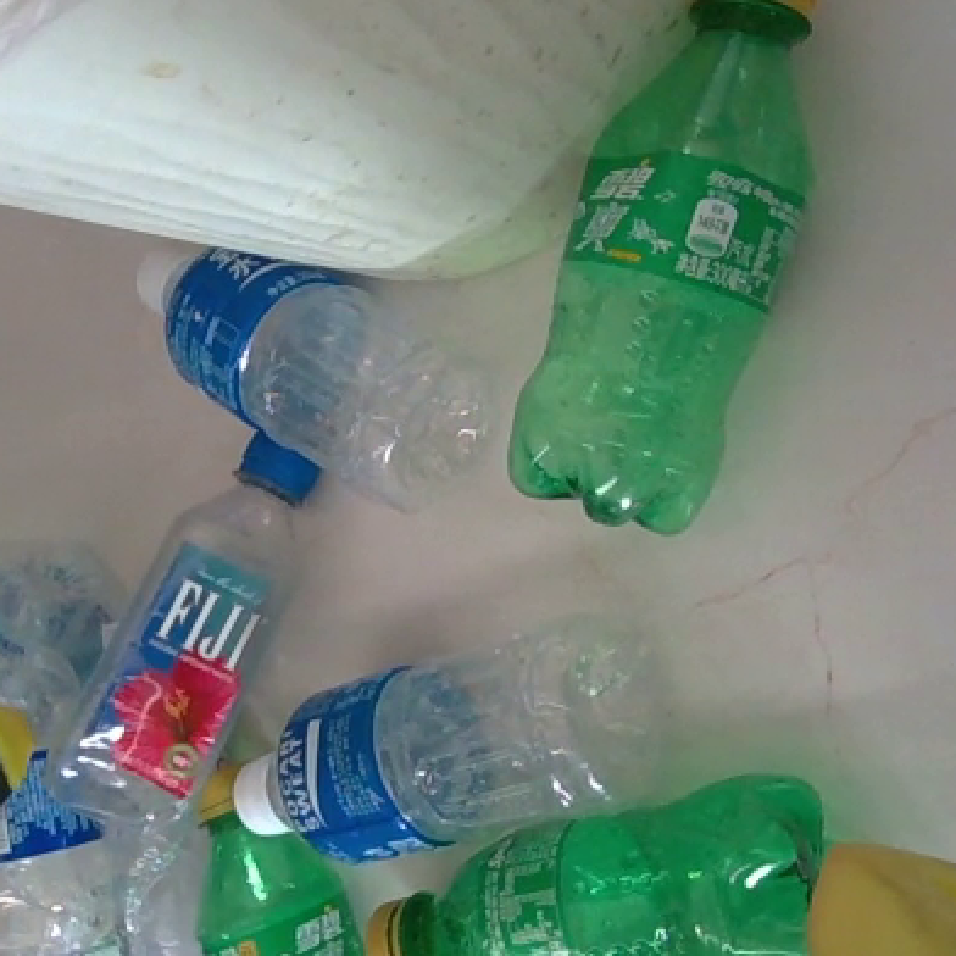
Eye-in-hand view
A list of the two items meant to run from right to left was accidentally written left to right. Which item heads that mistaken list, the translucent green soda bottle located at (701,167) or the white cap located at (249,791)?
the white cap
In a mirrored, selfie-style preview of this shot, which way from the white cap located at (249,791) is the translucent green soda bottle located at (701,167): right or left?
left
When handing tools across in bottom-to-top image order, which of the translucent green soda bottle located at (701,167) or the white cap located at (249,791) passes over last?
the translucent green soda bottle
